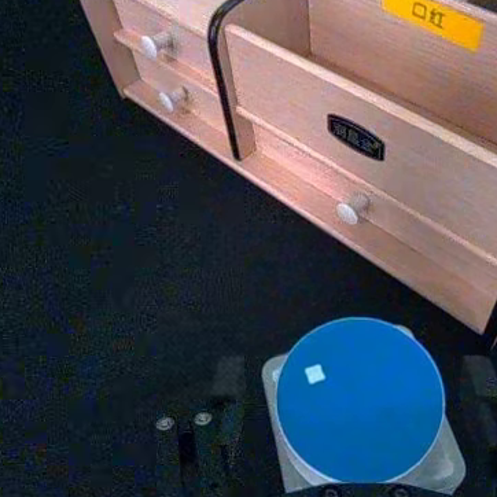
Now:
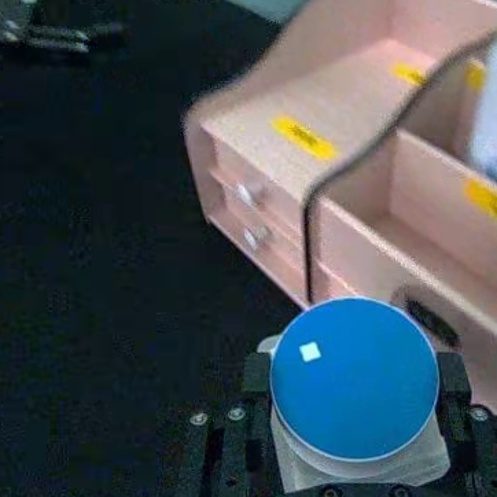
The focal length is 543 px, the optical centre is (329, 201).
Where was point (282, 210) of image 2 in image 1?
[194, 60]
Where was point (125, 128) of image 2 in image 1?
[23, 17]
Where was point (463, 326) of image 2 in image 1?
[389, 129]
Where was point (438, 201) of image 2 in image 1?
[359, 22]
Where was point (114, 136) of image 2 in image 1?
[12, 26]
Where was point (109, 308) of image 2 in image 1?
[22, 192]
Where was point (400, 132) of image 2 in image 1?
out of view
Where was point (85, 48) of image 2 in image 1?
out of view
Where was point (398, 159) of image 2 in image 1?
out of view
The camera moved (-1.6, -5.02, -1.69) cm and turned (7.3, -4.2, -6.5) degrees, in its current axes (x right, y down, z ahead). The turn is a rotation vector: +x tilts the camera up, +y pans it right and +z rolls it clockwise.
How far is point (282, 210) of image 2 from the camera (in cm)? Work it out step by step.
Same point in image 1: (194, 60)
Lens distortion: small
Without the rotation = (194, 60) rotated by (-7.3, 4.2, 6.5) degrees = (251, 122)
Parallax in y = 122 − 210 = -88 px
Pixels from centre = 122 − 201 = -79 px
Depth = (focal length × move down − pixels from centre × move ahead) / parallax = (543 × (-5.02) − (-79) × (-1.69)) / (-88) = (-2725.86 − 133.51) / (-88) = -2859.37 / (-88) = 32.5 cm
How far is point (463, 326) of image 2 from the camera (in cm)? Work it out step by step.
Same point in image 1: (389, 129)
Lens distortion: small
Without the rotation = (389, 129) rotated by (-7.3, 4.2, 6.5) degrees = (433, 208)
Parallax in y = 208 − 326 = -118 px
Pixels from centre = 208 − 201 = 7 px
Depth = (focal length × move down − pixels from centre × move ahead) / parallax = (543 × (-5.02) − 7 × (-1.69)) / (-118) = (-2725.86 − (-11.83)) / (-118) = -2714.03 / (-118) = 23.0 cm
